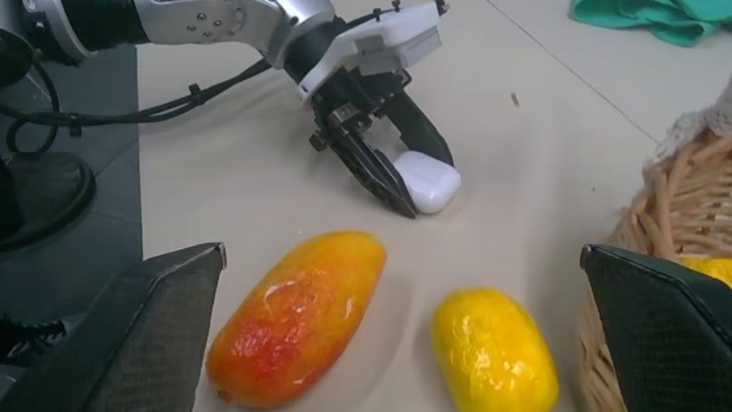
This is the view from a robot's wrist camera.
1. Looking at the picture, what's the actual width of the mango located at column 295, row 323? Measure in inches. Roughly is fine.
2
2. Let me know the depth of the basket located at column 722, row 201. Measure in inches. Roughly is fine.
10
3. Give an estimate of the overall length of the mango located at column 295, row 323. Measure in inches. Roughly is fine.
4
